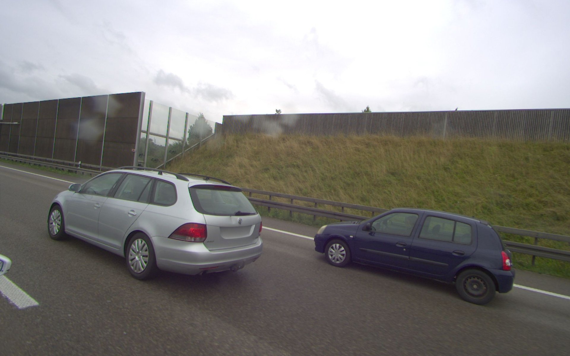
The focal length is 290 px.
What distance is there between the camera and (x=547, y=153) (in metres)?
17.4

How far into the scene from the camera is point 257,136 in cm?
2911

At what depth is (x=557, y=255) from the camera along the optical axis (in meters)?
8.90

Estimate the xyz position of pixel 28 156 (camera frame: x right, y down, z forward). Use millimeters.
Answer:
(-28128, -3104, 31944)

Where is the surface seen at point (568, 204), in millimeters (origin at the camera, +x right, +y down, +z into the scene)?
(13128, 818, 13617)

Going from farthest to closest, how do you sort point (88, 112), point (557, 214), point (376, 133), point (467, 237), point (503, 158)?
point (88, 112)
point (376, 133)
point (503, 158)
point (557, 214)
point (467, 237)

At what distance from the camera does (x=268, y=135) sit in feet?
93.9

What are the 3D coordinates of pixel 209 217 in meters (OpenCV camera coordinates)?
(-0.88, 0.34, 3.34)

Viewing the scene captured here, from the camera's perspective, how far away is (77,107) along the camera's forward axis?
2872 cm

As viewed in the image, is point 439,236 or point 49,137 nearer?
point 439,236

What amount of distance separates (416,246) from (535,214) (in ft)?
41.1

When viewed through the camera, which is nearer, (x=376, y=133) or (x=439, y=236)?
(x=439, y=236)

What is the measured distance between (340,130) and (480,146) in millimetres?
10678

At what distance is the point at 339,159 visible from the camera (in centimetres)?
2205

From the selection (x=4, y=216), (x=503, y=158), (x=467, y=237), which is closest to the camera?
(x=467, y=237)

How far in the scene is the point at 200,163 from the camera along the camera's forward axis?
86.7ft

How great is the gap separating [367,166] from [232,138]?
49.7 feet

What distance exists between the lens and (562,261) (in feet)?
30.5

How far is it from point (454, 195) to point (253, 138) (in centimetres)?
1831

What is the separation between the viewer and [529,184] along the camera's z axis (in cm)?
1540

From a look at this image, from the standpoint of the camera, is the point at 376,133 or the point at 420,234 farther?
the point at 376,133

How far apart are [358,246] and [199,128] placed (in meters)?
35.9

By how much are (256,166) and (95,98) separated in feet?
54.4
